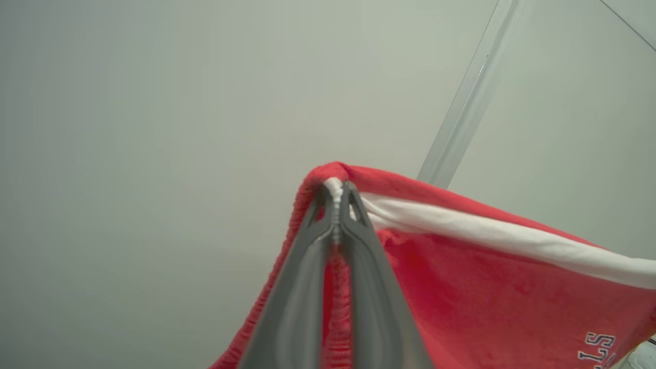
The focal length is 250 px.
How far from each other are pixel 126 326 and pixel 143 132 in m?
0.346

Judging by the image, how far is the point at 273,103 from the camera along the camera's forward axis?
0.412m

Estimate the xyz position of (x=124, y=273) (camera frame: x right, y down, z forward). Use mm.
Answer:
(-344, 165, 408)

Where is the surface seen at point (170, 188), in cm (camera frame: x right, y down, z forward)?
(-25.6, 2.1, 40.2)

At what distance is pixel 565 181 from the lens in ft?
1.596

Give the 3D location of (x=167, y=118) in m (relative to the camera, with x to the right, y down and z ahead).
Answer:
(-0.248, -0.090, 0.381)

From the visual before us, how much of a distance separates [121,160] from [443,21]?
0.593 m

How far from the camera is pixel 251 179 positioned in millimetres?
429

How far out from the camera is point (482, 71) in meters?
0.443

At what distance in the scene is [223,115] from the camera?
399 millimetres

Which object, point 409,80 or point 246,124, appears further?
point 409,80

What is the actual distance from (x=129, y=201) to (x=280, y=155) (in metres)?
0.252

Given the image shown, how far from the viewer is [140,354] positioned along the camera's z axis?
43.8 centimetres

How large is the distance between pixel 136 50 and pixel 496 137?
64.4cm

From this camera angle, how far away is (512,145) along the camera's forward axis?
49.1 centimetres

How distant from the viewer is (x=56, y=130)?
34.9 cm

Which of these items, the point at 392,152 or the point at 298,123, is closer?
the point at 298,123

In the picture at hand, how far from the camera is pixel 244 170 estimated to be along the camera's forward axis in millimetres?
423

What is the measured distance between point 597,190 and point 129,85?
87.3cm

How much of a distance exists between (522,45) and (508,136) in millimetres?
165

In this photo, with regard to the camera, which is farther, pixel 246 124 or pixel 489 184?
pixel 489 184
